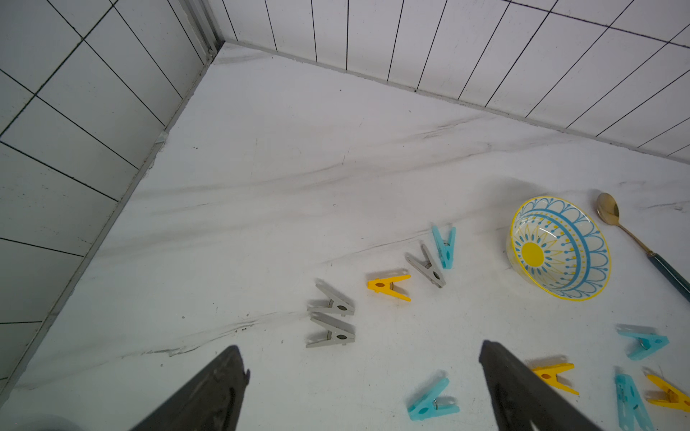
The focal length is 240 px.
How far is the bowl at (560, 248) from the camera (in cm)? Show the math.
Physical size ≈ 10.5 cm
Edge pixels: (536, 284), (585, 214)
Apparent size = √((585 - 536)² + (284 - 214)²) = 85 px
Depth = focal length × physical size / apparent size = 240 × 10.5 / 85 = 29.6 cm
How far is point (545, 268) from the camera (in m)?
0.326
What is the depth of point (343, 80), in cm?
42.3
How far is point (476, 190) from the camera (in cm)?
37.0
